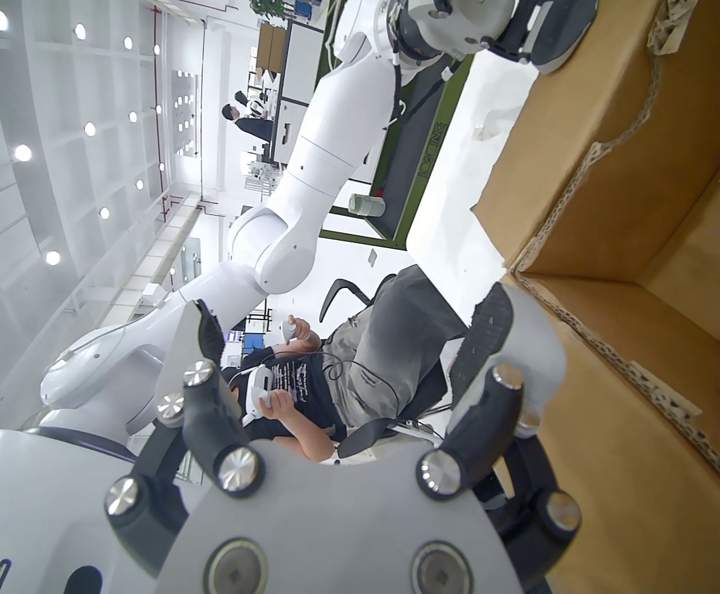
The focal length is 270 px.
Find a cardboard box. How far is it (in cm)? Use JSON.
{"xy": [271, 42], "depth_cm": 125.0}
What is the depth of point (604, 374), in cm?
12.7
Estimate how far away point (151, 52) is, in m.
4.993
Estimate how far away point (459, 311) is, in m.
0.450
